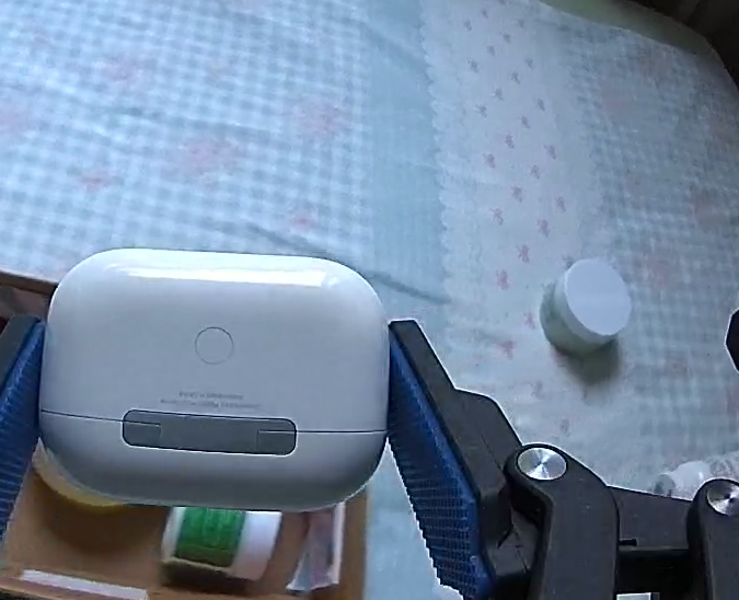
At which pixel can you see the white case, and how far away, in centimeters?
209,367, 9.5 centimetres

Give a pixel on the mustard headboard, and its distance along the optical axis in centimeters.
I'd need a view that shows the mustard headboard, and this one doesn't.

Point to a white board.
I'd need a view that shows the white board, and this one doesn't.

